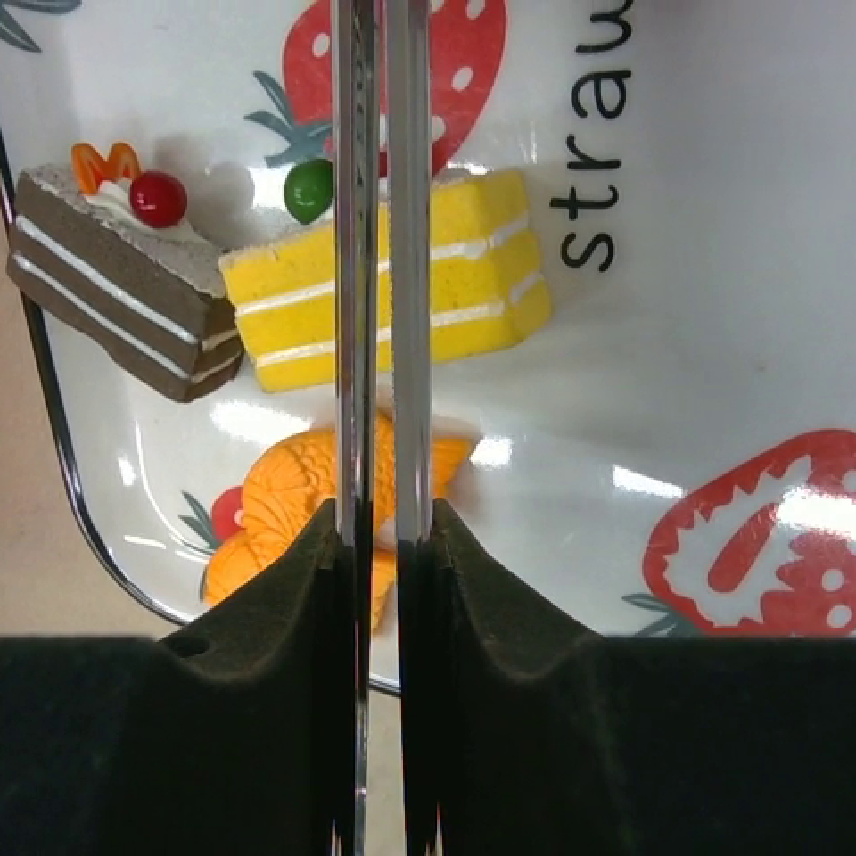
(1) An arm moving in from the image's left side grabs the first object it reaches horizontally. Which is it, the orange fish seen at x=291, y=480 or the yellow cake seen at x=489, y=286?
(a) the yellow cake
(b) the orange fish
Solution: b
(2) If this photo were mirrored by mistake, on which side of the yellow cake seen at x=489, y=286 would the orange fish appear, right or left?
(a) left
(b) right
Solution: b
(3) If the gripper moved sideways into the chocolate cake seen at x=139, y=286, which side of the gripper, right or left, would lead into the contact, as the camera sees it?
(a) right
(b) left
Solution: b
